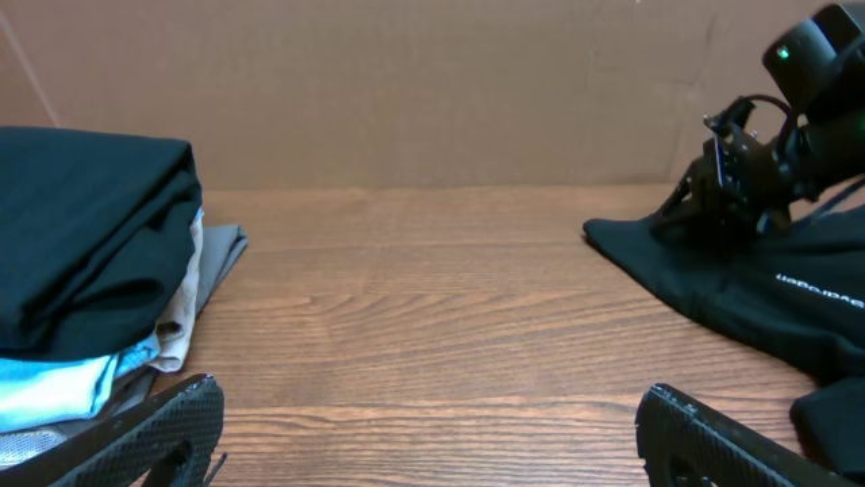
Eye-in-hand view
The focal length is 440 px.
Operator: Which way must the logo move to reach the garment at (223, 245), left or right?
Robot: left
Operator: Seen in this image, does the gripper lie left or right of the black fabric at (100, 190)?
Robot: right
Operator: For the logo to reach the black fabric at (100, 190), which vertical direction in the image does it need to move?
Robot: up
